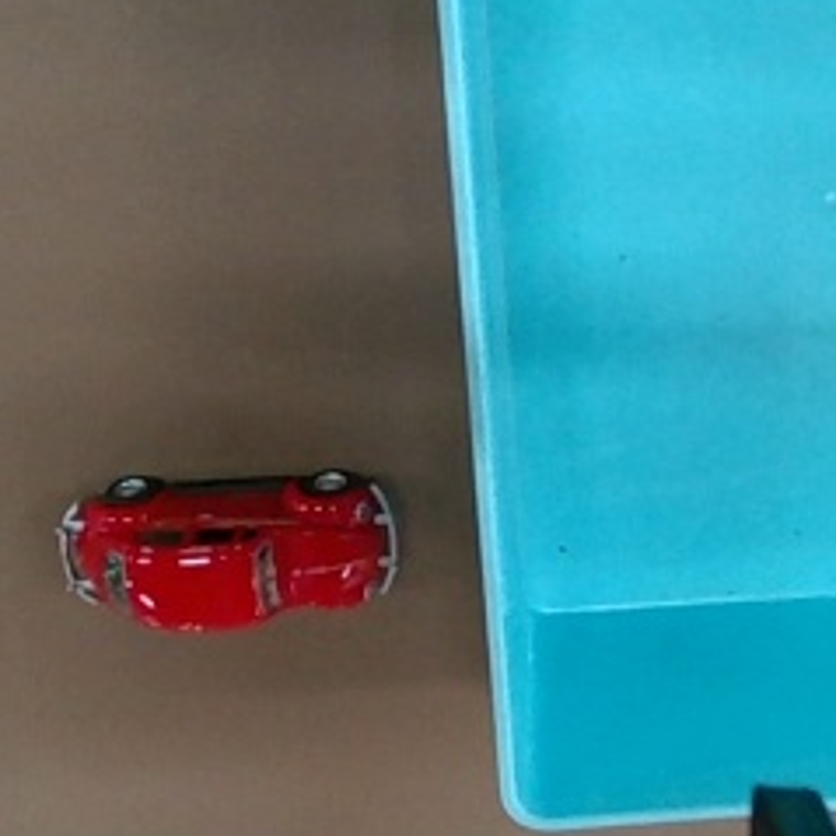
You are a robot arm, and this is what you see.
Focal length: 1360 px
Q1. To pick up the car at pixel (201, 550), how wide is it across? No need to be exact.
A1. around 0.05m

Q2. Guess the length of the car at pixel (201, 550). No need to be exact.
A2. around 0.12m

